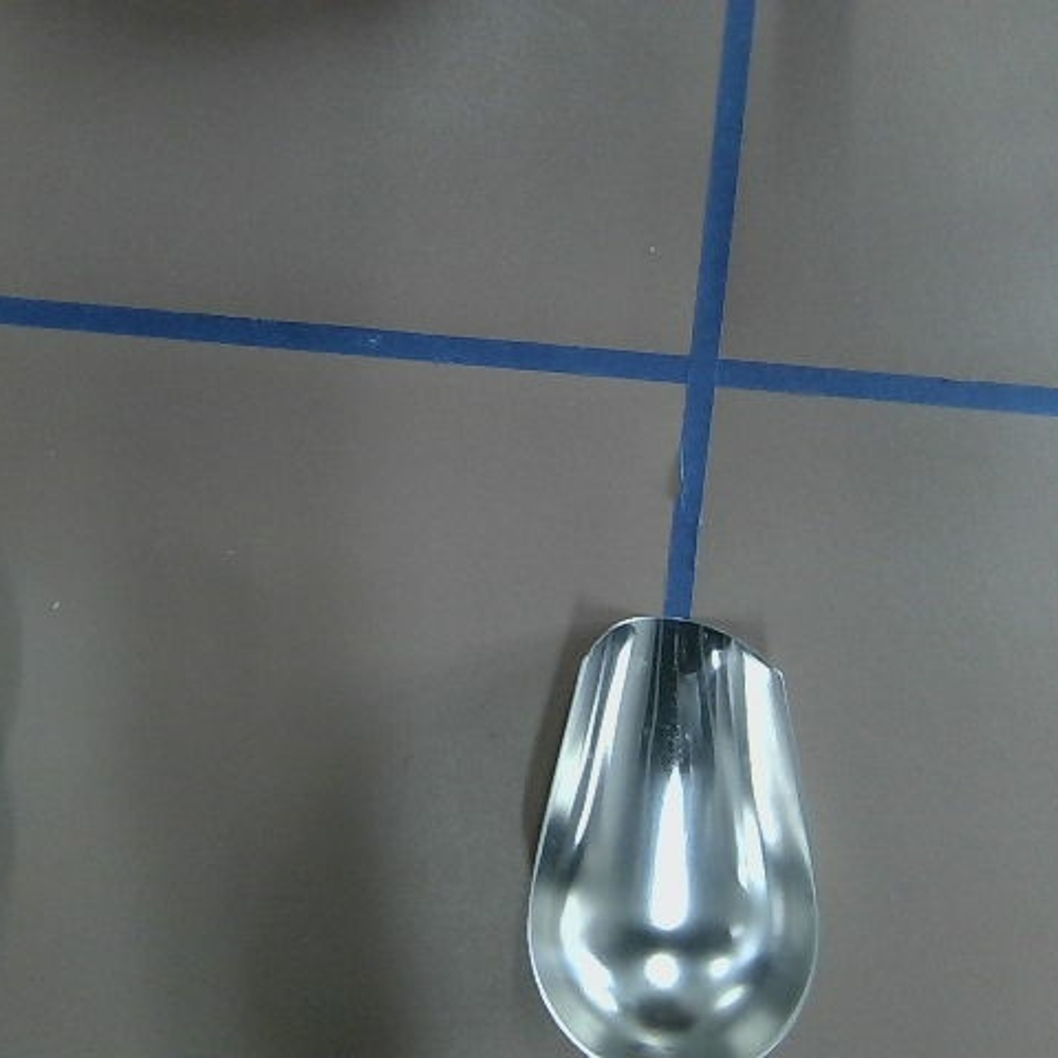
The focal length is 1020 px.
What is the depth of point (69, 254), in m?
0.363
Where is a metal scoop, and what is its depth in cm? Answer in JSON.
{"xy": [673, 902], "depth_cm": 34.5}
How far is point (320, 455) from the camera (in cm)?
36.6
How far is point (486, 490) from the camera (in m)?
0.366
